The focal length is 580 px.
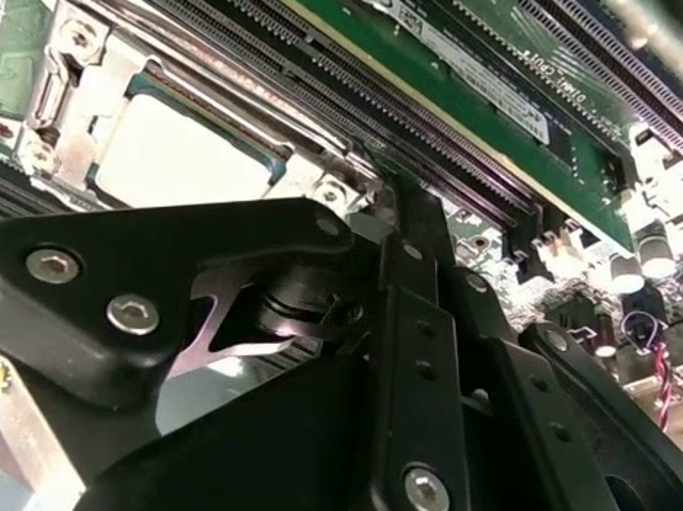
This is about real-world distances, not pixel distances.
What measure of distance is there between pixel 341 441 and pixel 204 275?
0.113 ft

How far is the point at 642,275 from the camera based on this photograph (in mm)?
151

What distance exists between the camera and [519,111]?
0.359 ft

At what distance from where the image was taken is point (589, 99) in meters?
0.12

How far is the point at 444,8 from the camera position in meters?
0.11

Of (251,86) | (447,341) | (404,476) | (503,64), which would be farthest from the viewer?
(251,86)

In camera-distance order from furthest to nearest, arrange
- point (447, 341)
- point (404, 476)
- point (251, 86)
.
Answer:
point (251, 86), point (447, 341), point (404, 476)

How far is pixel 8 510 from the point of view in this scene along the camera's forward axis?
0.590 feet

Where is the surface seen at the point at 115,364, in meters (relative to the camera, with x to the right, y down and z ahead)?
(-0.027, 0.013, 0.069)

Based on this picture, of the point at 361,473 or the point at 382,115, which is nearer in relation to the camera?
the point at 361,473

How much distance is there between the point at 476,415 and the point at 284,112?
3.41 inches

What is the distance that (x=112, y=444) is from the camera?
6.9 cm

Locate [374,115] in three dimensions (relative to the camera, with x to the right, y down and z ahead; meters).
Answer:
(0.008, -0.034, 0.139)

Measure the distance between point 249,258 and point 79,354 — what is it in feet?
0.11

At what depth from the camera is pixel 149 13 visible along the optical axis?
0.417 ft

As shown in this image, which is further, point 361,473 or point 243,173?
point 243,173

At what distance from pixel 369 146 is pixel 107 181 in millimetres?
75

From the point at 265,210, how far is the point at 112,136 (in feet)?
0.21

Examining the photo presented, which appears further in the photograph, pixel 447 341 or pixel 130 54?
pixel 130 54

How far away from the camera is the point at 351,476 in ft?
0.22

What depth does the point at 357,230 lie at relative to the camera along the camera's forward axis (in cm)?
12.9

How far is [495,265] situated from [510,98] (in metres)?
0.07

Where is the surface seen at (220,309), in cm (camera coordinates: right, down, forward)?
(-2.1, 0.9, 10.1)
